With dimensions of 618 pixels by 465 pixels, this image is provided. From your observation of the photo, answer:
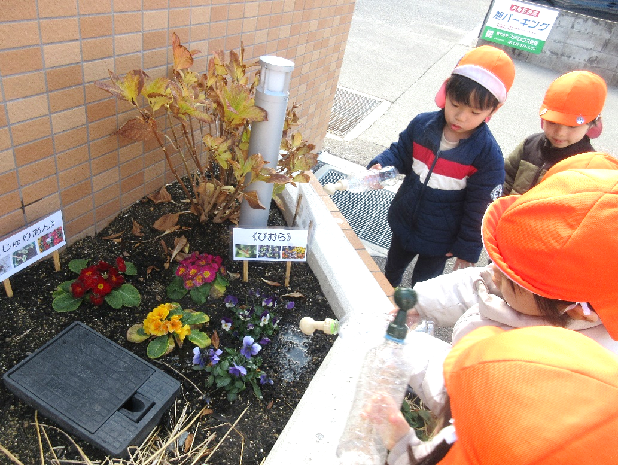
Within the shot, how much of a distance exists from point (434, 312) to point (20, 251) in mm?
1573

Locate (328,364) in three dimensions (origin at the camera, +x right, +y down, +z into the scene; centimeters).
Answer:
(8, 53, 182)

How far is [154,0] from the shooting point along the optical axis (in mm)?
1910

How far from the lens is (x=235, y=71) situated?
1960 mm

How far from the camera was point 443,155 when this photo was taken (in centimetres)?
222

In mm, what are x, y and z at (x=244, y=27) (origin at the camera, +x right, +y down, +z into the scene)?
(-362, -1160, 2541)

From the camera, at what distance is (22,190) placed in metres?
1.73

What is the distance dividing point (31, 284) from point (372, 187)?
7.42ft

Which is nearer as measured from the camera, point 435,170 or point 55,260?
point 55,260

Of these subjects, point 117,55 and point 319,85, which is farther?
point 319,85

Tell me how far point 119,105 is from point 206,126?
659mm

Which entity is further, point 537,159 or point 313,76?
point 313,76

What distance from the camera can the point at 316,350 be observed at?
198cm

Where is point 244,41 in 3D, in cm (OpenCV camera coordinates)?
(-37, -110, 260)

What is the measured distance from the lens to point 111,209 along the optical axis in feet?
7.25

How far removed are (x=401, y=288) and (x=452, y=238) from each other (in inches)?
52.7

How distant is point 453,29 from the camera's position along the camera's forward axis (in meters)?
11.7

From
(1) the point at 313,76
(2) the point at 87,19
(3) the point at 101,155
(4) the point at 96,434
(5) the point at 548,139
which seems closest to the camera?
(4) the point at 96,434

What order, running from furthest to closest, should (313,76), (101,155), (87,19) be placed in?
(313,76) → (101,155) → (87,19)

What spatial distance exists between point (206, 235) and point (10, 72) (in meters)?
1.07

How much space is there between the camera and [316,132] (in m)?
4.32

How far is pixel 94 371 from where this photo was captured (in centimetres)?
156

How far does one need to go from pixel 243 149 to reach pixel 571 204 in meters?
1.36
